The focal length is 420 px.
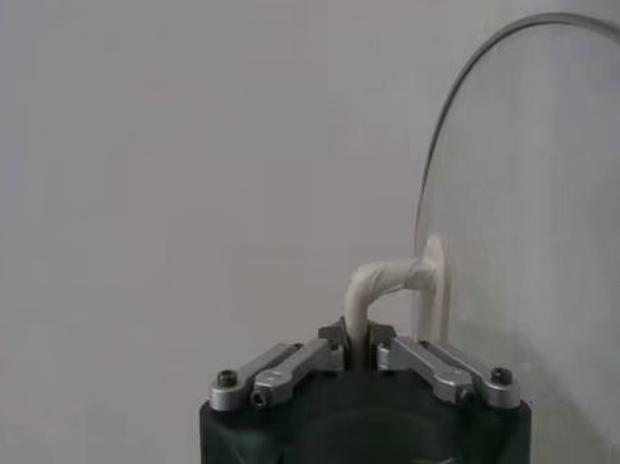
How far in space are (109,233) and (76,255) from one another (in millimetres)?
45

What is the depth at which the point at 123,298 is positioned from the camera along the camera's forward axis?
45.2 cm

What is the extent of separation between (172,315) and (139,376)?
76mm

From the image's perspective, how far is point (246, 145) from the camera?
0.430 meters

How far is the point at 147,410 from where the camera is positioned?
45.1 centimetres

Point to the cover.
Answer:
[581, 241]

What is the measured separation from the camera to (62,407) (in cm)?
46.5

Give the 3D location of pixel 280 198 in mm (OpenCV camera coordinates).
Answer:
(-29, -34, 427)

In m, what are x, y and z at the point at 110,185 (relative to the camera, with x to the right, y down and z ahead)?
(-0.212, -0.049, 0.452)

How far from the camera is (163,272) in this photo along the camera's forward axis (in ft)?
1.461

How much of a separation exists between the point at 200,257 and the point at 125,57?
8.95 inches

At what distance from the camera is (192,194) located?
43.9cm

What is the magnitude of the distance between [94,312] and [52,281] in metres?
0.058

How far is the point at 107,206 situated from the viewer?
1.486ft

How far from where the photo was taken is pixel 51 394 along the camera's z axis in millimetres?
466
